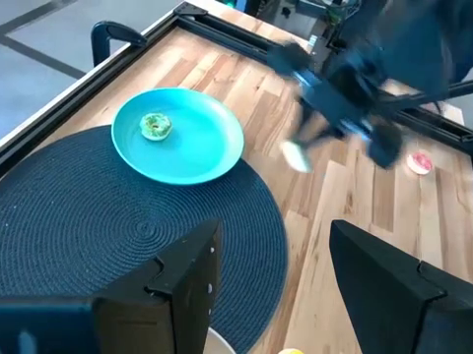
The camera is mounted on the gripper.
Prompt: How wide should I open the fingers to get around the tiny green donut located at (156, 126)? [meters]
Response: 0.049

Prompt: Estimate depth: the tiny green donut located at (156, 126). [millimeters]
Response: 511

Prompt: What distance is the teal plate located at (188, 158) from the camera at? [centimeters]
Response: 50.7

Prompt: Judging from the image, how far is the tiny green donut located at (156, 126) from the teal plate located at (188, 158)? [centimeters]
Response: 7.5

